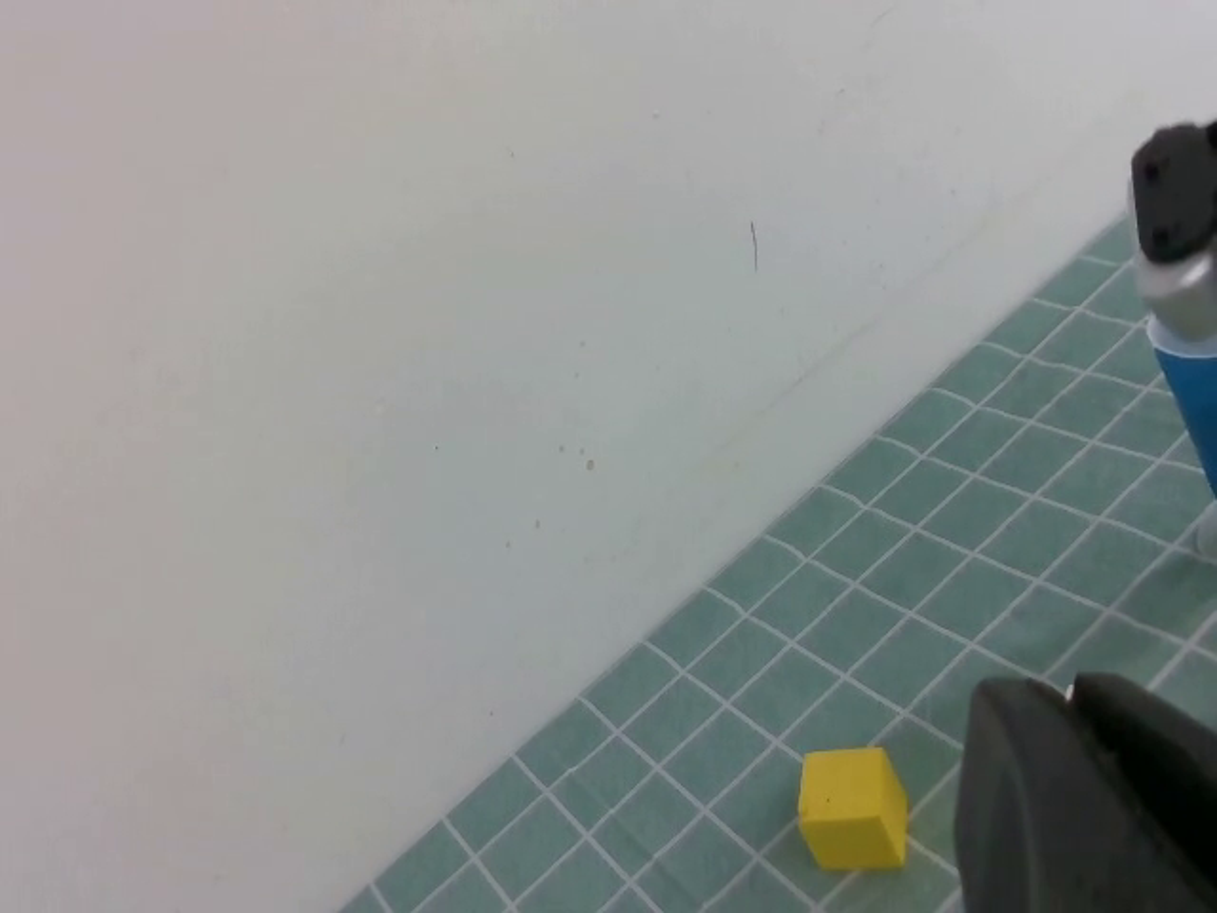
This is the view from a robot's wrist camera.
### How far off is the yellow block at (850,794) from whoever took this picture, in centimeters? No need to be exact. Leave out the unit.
49

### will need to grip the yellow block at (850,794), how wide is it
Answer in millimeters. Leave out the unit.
47

